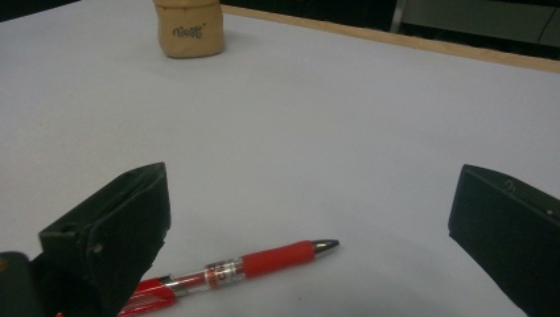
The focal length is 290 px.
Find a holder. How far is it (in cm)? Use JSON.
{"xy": [188, 27], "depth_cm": 32.6}
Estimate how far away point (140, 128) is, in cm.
25.1
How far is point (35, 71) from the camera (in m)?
0.34
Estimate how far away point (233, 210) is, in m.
0.19
